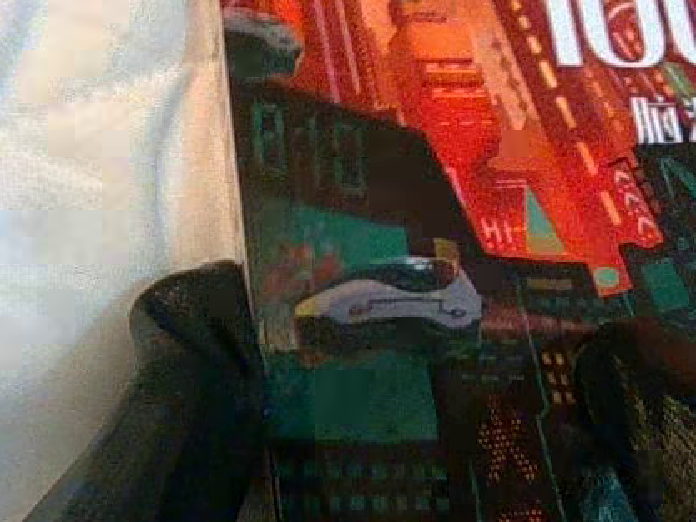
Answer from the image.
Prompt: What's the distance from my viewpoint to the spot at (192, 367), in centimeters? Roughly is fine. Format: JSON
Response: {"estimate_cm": 8}

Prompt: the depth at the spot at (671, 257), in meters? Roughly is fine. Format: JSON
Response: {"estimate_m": 0.12}

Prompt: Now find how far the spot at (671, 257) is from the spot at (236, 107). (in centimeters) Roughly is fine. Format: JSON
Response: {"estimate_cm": 8}

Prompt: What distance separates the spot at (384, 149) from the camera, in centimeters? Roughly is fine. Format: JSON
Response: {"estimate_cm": 11}

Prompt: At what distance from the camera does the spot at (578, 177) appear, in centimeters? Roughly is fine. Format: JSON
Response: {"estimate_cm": 12}

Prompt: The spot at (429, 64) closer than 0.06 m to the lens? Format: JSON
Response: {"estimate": false}

